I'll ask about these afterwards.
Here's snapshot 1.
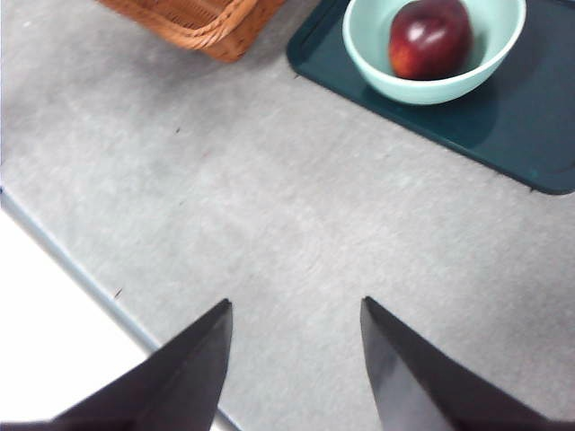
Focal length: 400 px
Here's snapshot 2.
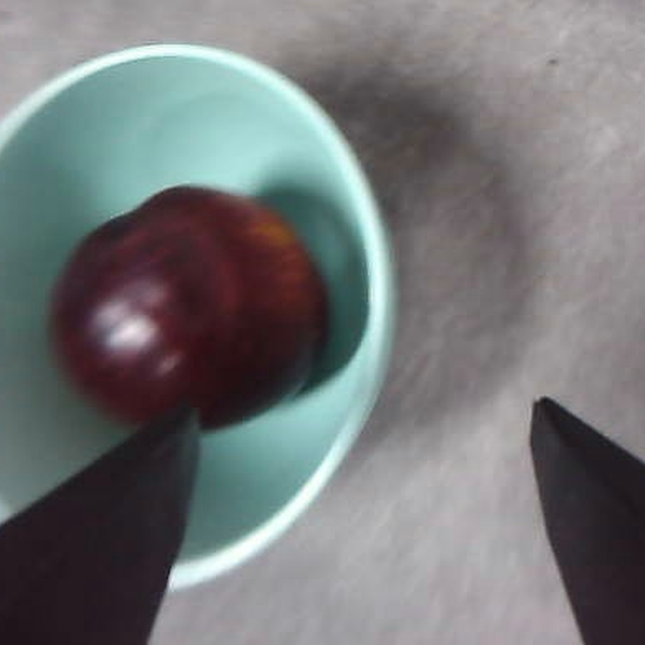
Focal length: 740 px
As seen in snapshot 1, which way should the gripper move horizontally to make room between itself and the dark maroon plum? left
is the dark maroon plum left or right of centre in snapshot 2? left
